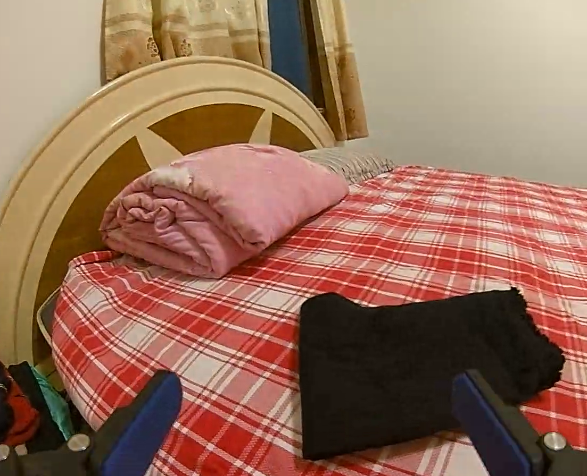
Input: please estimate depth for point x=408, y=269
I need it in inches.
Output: 22.7in.
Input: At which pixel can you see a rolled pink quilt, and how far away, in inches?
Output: x=223, y=210, 22.9in
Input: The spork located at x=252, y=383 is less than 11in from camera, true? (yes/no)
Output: I can't see the spork here.
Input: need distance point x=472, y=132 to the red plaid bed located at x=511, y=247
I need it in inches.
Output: That's roughly 63.1in.
